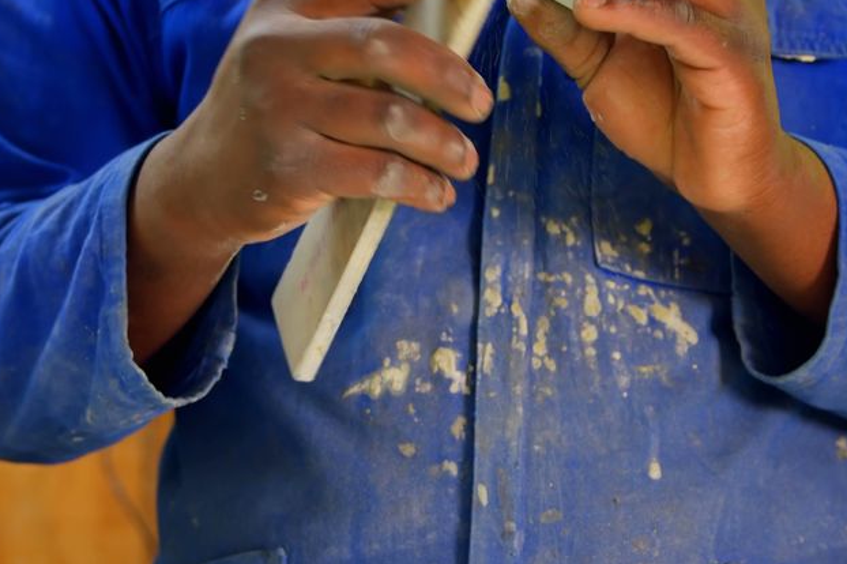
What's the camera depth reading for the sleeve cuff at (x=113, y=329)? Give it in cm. Around 86.9 centimetres.
